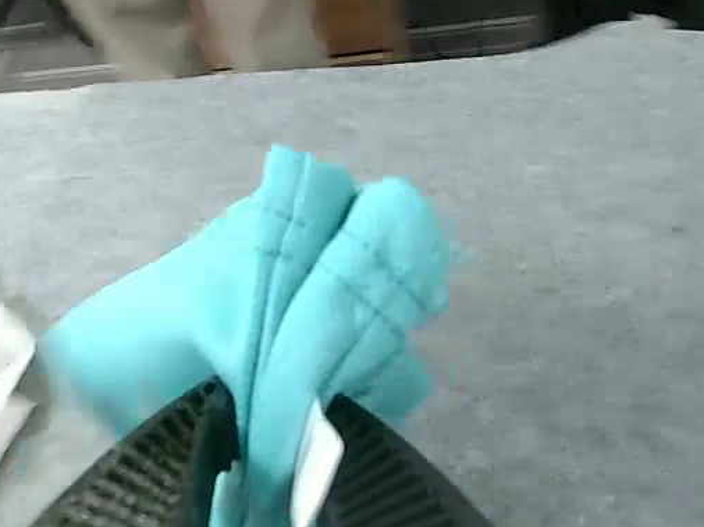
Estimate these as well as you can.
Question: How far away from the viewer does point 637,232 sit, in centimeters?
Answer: About 34.1 centimeters

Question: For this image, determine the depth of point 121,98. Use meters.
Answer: About 0.494 meters

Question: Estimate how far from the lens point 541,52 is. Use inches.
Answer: About 16.2 inches

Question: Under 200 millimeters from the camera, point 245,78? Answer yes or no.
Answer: No

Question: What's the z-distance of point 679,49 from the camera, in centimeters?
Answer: About 38.8 centimeters

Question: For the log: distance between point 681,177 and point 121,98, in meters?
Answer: About 0.394 meters

